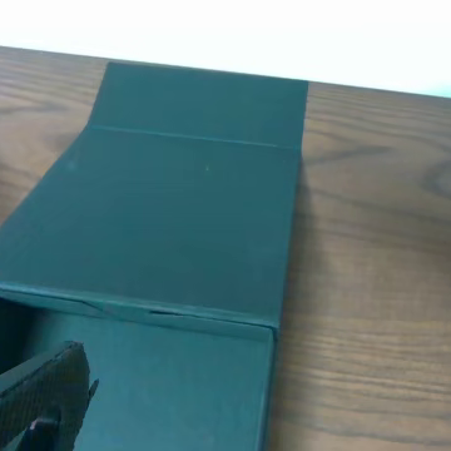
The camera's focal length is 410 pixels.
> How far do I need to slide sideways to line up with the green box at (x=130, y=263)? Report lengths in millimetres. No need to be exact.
Should be 98 mm to the left.
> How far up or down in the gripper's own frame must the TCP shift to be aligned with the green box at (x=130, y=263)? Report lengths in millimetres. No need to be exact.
The gripper should go 63 mm down.
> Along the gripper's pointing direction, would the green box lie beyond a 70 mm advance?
yes
